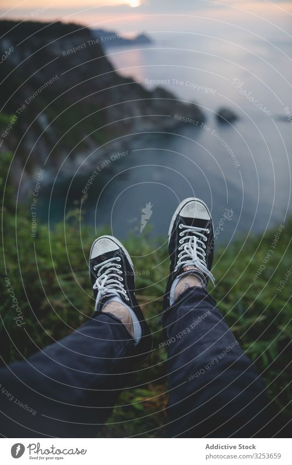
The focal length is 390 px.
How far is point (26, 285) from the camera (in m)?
0.780
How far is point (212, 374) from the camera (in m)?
0.565
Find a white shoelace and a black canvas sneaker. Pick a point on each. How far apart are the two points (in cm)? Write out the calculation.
White shoelace: at (193, 250), depth ≈ 75.3 cm
Black canvas sneaker: at (116, 283), depth ≈ 74.6 cm
Gap in the image plane ≈ 16.2 cm
Depth gap = 75.3 − 74.6 = 0.7 cm
Straight-line distance = √(gap in the image plane² + depth gap²) = √(16.2² + 0.7²) = 16.2 cm
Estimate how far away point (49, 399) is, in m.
0.575
